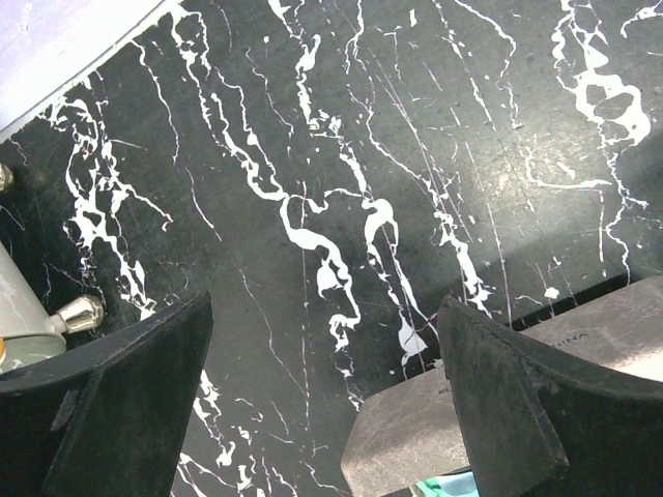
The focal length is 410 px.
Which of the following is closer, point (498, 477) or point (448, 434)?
point (498, 477)

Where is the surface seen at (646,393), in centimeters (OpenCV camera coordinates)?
(4.9, 2.2, 6.1)

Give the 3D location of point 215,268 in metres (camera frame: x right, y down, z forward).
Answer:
(-0.072, 0.012, 0.271)

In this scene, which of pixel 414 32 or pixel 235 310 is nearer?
pixel 414 32

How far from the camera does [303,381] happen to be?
0.26 metres

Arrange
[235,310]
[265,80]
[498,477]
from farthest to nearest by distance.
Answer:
1. [235,310]
2. [265,80]
3. [498,477]

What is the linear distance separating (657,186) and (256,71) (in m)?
0.23

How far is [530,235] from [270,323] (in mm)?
162

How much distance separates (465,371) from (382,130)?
154 mm

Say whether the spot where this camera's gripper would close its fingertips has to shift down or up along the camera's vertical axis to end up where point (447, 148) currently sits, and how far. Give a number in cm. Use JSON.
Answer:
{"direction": "up", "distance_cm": 7.5}

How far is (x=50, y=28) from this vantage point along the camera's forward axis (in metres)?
0.26

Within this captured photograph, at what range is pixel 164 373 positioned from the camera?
10.7cm

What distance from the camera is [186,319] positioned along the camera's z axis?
12.5 centimetres

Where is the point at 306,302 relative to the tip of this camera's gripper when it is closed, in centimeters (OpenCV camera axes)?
(-0.9, 1.4, 10.6)

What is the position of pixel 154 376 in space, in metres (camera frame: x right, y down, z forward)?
(-0.043, 0.032, 0.102)

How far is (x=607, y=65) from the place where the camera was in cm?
19.6

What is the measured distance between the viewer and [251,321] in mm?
267

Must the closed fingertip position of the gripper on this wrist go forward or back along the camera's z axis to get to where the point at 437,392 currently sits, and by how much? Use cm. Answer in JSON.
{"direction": "forward", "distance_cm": 3.8}

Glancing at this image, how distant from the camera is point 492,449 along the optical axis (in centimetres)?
9.7

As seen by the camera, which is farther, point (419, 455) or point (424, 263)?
point (424, 263)

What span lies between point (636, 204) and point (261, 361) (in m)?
0.23

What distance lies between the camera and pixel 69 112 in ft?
0.95

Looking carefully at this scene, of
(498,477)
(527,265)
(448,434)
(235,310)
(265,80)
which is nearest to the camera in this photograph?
(498,477)

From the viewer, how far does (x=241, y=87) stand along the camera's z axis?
252 mm

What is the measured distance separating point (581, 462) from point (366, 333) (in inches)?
7.24

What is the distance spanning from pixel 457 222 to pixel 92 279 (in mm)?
261

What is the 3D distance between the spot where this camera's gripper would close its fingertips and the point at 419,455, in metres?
0.07
